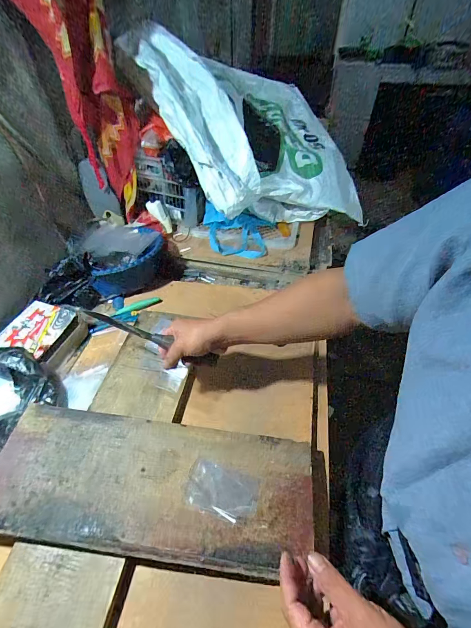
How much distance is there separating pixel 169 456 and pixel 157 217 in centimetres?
65.7

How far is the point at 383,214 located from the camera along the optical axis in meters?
1.01

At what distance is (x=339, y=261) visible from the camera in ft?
3.26

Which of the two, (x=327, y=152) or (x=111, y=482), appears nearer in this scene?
(x=111, y=482)

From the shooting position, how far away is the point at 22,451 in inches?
19.67

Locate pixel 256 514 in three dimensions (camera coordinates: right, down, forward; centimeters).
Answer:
(3.0, 28.4, 45.0)

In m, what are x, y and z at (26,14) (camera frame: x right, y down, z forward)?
(-0.376, -0.539, 0.572)

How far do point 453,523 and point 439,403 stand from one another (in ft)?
0.29

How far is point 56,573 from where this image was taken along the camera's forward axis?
0.43m

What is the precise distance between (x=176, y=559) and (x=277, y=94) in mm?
1189

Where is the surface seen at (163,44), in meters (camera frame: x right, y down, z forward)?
(-0.168, -0.626, 0.738)

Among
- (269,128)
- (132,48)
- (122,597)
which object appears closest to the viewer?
(122,597)

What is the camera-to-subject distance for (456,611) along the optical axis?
0.25m

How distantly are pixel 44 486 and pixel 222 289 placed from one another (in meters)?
0.54

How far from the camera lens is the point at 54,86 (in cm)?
66.4

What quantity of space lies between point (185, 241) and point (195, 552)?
0.74 metres

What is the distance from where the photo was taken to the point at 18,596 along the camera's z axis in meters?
0.41

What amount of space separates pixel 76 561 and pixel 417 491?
0.45 metres

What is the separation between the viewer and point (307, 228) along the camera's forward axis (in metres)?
0.98

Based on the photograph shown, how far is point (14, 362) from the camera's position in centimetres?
59.2

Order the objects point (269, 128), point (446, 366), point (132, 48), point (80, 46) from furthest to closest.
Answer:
point (269, 128) > point (132, 48) > point (80, 46) > point (446, 366)

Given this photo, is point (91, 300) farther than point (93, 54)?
Yes

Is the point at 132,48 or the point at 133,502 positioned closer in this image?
the point at 133,502
